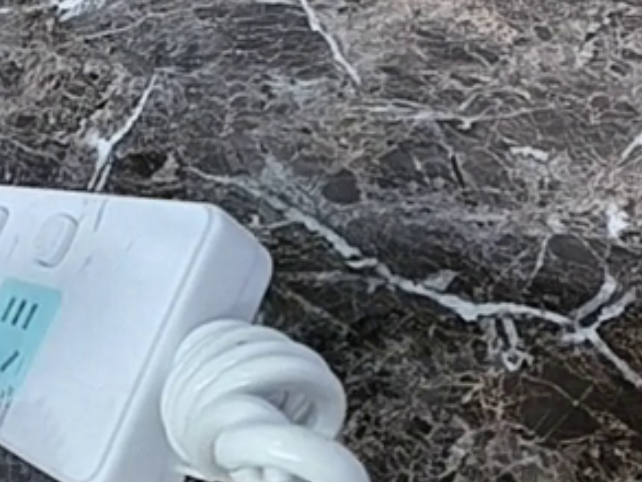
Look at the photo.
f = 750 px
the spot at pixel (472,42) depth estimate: 33.6 cm
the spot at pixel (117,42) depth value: 39.0 cm
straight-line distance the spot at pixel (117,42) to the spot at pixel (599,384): 29.6 cm
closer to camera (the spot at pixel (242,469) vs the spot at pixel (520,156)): the spot at pixel (242,469)
